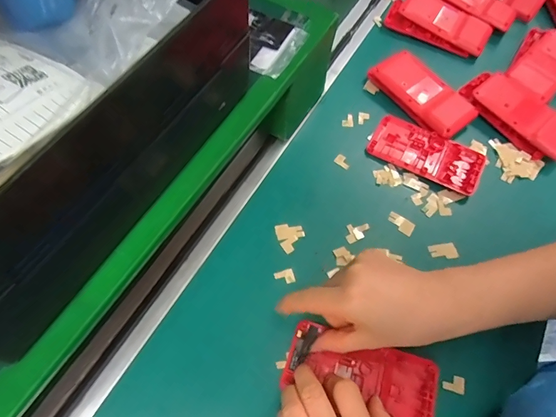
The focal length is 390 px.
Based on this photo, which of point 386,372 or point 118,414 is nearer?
point 386,372

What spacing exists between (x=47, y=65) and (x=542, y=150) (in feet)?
1.557

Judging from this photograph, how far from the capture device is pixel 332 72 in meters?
0.488

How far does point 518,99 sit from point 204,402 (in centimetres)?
82.5

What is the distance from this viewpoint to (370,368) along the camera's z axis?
1.082ft

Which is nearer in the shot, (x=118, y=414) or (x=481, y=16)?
(x=481, y=16)

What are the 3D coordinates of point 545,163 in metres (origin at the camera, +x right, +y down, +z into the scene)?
(0.298, -0.050, 0.434)

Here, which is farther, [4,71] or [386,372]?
[386,372]

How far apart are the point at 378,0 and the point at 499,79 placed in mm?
206

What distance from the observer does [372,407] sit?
303mm

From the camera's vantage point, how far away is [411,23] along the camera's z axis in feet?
1.691

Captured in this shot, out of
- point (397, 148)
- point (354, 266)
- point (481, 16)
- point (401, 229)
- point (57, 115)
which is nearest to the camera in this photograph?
point (57, 115)

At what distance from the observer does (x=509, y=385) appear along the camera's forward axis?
341 millimetres

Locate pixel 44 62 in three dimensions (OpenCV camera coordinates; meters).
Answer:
(-0.129, -0.080, 0.214)

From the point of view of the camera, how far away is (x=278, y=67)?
0.337 metres

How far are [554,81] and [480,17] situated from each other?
0.426ft

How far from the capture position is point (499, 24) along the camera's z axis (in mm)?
519

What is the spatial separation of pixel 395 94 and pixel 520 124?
14.3 cm

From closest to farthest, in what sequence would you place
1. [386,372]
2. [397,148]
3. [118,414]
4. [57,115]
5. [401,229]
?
1. [57,115]
2. [386,372]
3. [401,229]
4. [397,148]
5. [118,414]

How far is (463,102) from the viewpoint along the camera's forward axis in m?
0.449

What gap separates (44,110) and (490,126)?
45.6 centimetres

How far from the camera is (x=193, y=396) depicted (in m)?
0.857

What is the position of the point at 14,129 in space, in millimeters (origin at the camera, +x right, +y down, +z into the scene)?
(-126, -38, 185)
